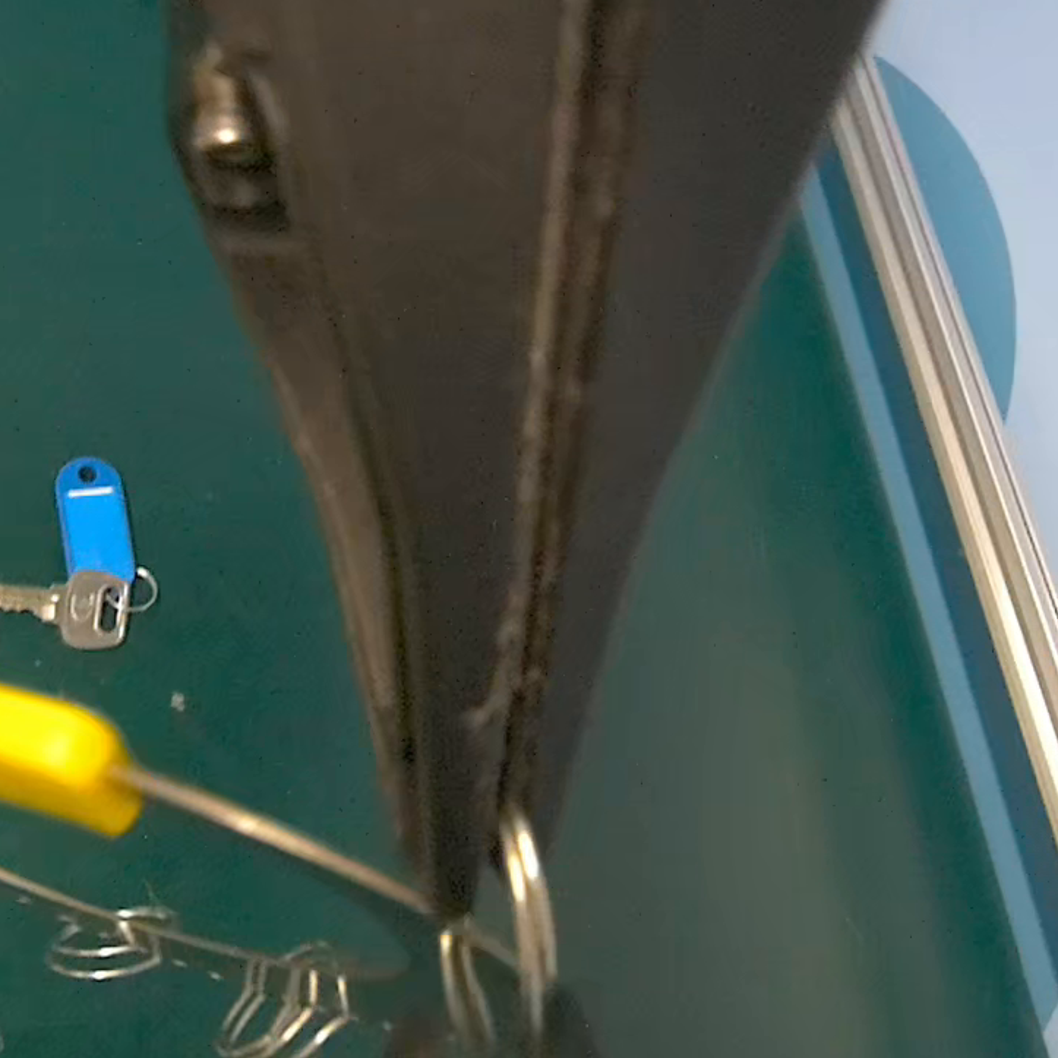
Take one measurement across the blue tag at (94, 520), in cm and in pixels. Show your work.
Actual span ≈ 4.0 cm
Edges: (86, 457), (101, 572)
Apparent span = sqrt((101 - 86)^2 + (572 - 457)^2) = 116 px
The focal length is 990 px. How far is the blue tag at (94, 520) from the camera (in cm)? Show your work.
Depth = focal length * actual span / apparent span = 990 * 4.0 / 116 = 34.1 cm
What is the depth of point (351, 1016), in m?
0.322
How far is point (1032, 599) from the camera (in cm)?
53.5
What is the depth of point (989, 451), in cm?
56.3
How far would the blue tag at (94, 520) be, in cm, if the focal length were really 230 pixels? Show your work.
Depth = focal length * actual span / apparent span = 230 * 4.0 / 116 = 7.9 cm
